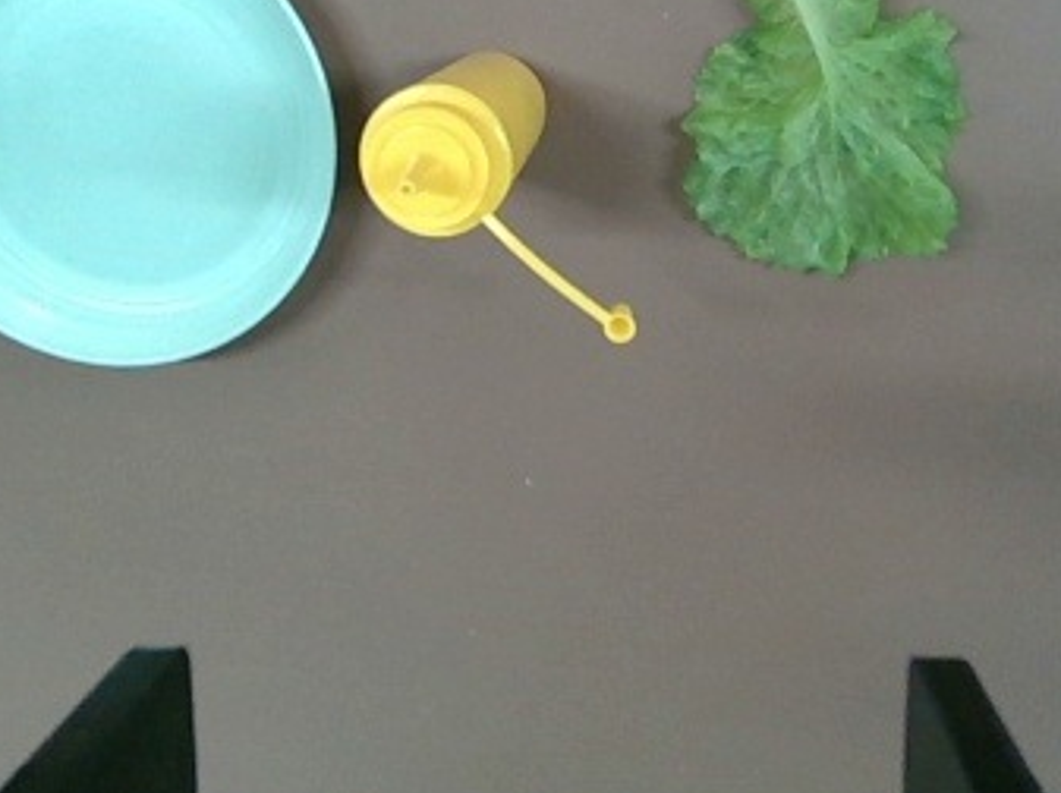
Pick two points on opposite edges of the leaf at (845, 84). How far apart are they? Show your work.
Actual size ~ 10.7 cm
Endpoints: (707, 61), (962, 104)
Size in pixels = sqrt((962 - 707)**2 + (104 - 61)**2) = 259 px
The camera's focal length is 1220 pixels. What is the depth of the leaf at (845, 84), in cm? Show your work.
Distance from the camera = focal length * actual size / size in pixels = 1220 * 10.7 / 259 = 50.4 cm
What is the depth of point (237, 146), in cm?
51.2
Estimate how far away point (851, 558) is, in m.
0.559
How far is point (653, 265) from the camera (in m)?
0.528
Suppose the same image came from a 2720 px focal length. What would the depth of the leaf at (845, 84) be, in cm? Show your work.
Distance from the camera = focal length * actual size / size in pixels = 2720 * 10.7 / 259 = 112.4 cm
